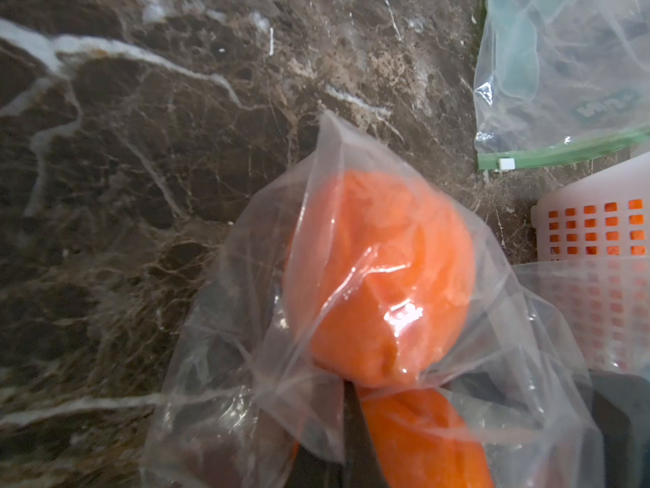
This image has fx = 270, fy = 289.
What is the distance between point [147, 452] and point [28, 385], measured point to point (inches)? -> 1.7
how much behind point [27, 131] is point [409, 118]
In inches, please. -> 3.6
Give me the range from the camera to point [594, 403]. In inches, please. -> 4.1
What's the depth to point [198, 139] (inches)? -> 4.4
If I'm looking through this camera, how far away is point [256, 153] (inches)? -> 4.9
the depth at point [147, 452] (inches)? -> 3.9
